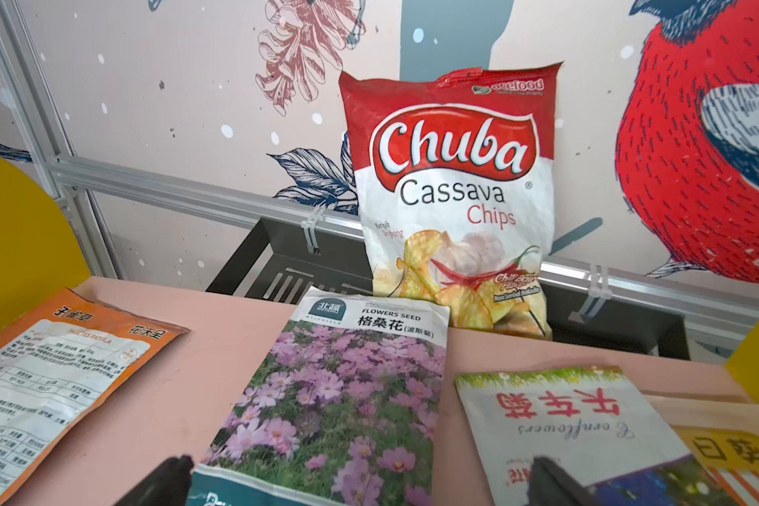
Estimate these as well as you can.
Work out how far left or right the seed bag seen at x=312, y=478 is from the claw. -> 2.0 cm left
Determine if the end effector, advanced 6 cm along its pointing direction, would still be short of the seed bag seen at x=312, y=478. (yes/no) -> no
